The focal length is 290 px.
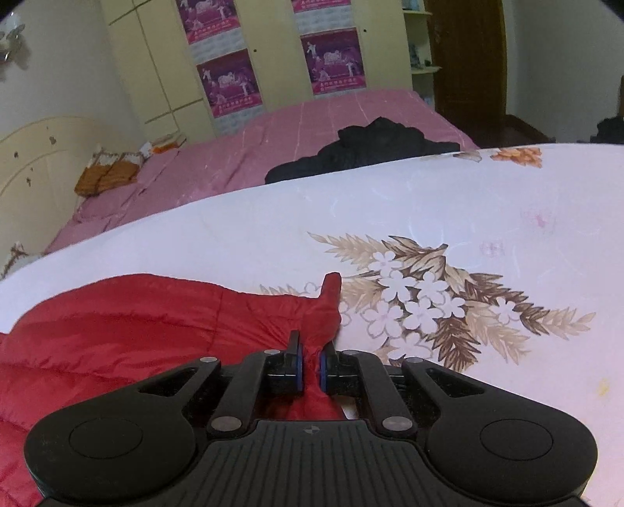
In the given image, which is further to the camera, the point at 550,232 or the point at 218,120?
the point at 218,120

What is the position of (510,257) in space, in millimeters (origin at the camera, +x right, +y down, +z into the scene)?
(131, -7, 160)

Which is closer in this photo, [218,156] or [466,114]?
[218,156]

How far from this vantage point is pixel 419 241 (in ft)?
0.620

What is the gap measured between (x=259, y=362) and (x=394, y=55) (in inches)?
87.59

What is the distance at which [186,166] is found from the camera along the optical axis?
127.0 cm

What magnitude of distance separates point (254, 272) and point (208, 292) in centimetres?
3.7

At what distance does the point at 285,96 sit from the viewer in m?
1.805

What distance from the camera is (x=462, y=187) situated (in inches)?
8.78

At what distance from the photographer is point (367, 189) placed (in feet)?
0.802

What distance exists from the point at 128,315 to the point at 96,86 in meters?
2.067

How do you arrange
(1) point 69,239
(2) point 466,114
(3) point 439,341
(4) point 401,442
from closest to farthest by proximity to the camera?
(4) point 401,442 → (3) point 439,341 → (1) point 69,239 → (2) point 466,114

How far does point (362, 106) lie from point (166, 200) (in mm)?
994

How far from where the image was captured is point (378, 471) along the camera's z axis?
45mm

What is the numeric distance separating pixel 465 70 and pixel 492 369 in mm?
2926

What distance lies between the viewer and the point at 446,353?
0.430 feet

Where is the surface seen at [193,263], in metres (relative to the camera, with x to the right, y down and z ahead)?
(-0.095, -0.004, 0.218)

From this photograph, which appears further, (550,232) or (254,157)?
(254,157)

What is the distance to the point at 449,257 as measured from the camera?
0.567 ft

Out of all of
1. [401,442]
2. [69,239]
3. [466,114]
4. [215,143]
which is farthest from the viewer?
[466,114]

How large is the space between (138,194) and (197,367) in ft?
4.683

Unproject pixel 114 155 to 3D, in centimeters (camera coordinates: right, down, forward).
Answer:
(-117.1, -66.3, 133.1)

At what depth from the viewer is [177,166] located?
51.35 inches
